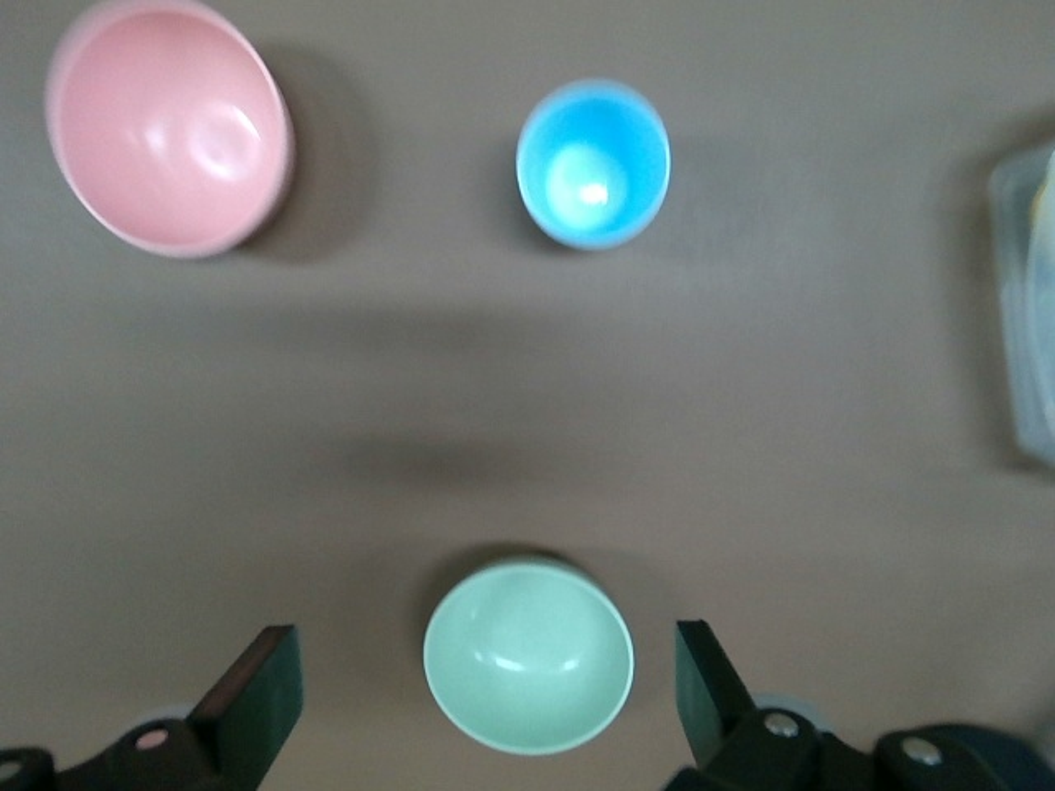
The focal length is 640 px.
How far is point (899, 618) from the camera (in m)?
0.439
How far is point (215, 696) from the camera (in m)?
0.116
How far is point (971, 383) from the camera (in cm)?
40.5
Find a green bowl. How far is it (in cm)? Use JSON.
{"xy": [528, 655], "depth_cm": 45.0}
